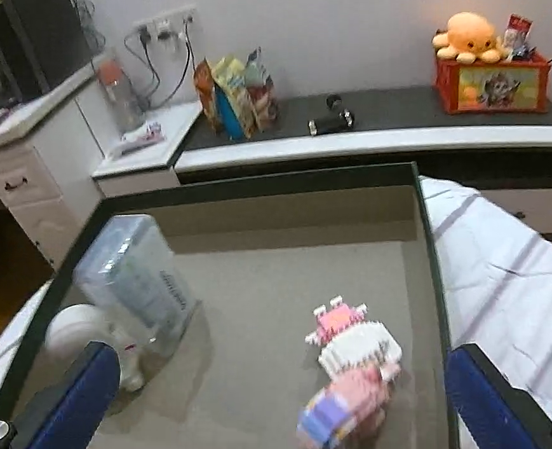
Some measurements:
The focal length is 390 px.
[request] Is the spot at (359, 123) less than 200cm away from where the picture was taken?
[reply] yep
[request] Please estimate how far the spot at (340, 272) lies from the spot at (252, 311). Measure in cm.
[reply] roughly 7.0cm
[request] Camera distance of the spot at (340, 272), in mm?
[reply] The camera is 283mm from the spot at (340, 272).
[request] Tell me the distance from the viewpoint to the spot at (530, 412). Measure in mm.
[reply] Estimated at 67mm.
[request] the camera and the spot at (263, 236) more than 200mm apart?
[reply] yep
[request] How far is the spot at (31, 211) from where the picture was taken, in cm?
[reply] Close to 108.8cm.
